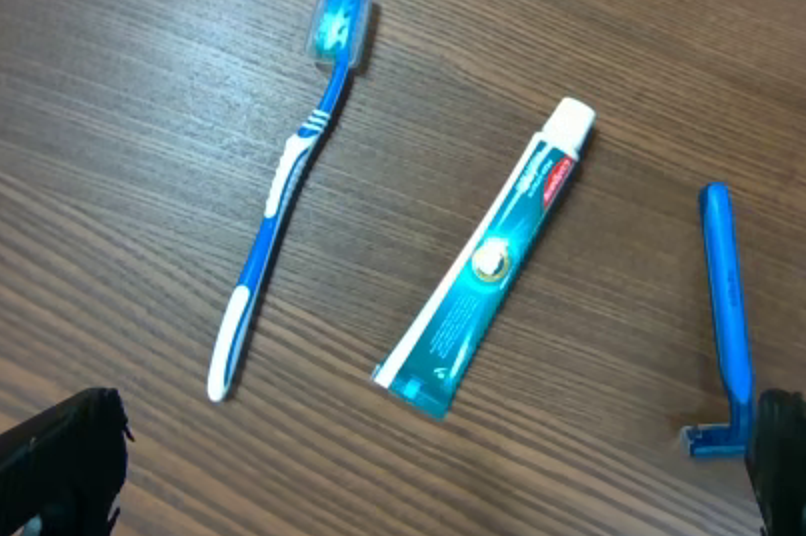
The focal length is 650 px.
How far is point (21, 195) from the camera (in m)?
0.283
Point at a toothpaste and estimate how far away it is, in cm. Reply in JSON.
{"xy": [421, 371], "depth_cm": 27.0}
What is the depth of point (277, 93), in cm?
28.9
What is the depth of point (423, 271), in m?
0.281
